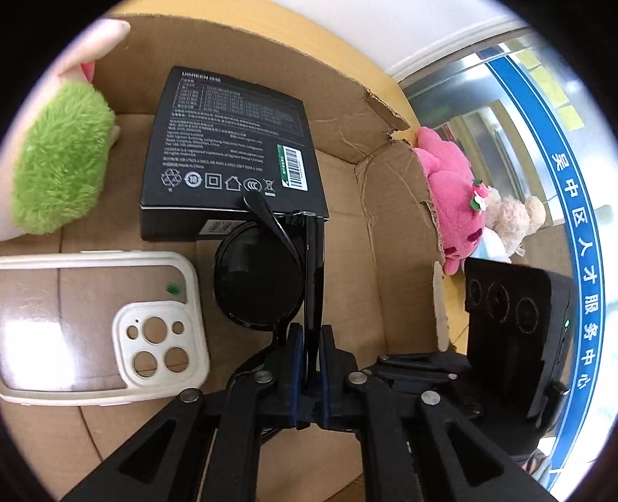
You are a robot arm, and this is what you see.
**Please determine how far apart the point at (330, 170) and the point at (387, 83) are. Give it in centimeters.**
54.0

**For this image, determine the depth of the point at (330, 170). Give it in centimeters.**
21.5

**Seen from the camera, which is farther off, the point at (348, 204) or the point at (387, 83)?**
point at (387, 83)

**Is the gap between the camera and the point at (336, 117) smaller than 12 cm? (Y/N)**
N

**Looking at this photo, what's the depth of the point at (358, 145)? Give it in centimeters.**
21.2

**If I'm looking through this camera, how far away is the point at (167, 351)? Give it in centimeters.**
10.4

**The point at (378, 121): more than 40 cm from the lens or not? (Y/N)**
N

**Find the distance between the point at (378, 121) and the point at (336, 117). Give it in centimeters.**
4.2

